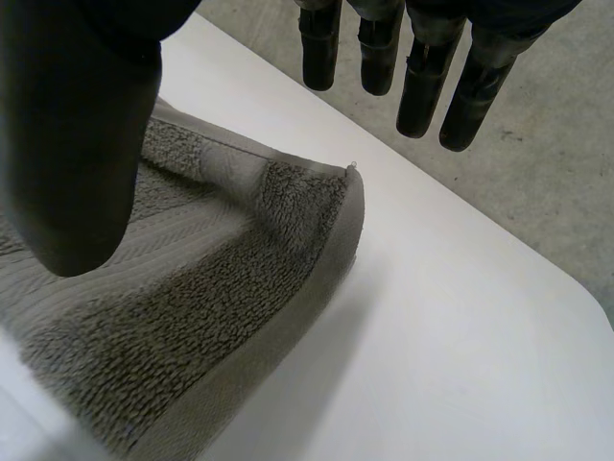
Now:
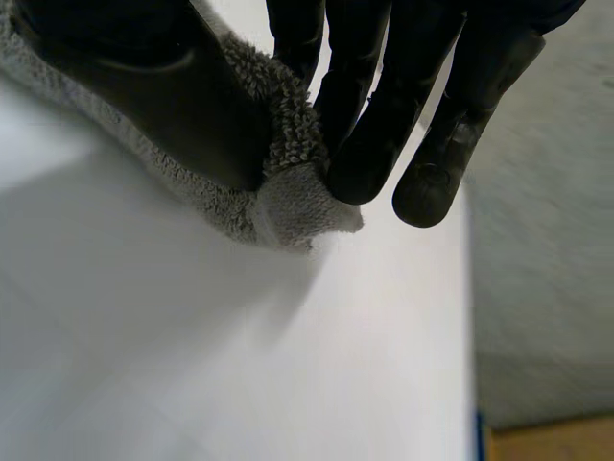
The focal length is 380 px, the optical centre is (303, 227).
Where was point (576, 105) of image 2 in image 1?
out of view
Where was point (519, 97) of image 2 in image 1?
out of view
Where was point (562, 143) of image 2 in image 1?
out of view
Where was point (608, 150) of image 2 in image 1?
out of view
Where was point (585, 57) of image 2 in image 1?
out of view
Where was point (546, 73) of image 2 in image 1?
out of view
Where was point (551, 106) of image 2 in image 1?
out of view
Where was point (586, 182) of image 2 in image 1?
out of view
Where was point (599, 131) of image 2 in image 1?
out of view
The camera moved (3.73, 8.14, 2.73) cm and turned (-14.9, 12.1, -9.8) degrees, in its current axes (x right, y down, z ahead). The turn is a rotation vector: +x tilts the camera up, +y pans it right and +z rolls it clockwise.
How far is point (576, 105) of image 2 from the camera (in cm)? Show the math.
Match in image 1: out of view, so can't triangulate
Estimated depth: about 49.3 cm
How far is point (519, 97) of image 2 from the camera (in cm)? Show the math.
Match in image 1: out of view, so can't triangulate
Estimated depth: about 51.1 cm
